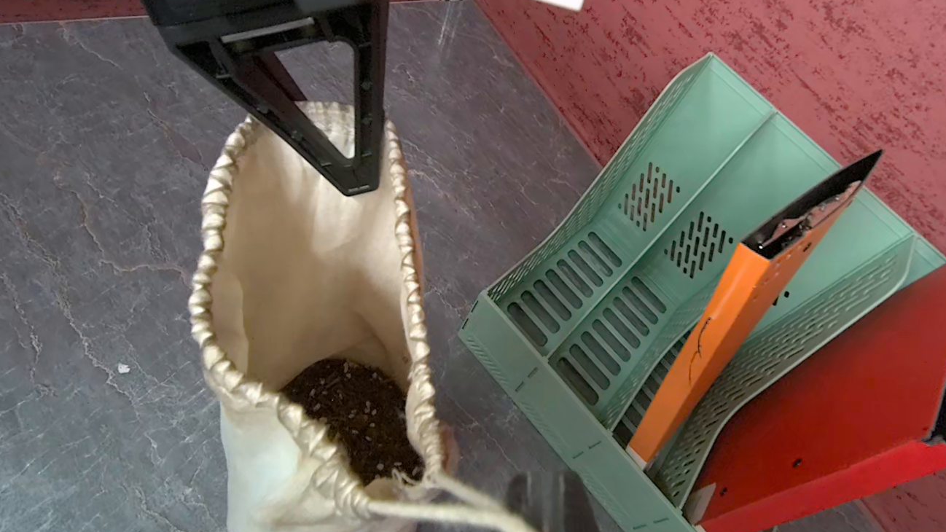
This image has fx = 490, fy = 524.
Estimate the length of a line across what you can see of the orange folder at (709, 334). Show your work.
Actual span: about 24.3 cm
Edge pixels: (632, 436), (831, 175)
Apparent span = sqrt((831 - 632)^2 + (436 - 175)^2) = 328 px
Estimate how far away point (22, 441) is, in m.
0.35
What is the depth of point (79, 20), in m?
0.56
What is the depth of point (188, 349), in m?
0.42
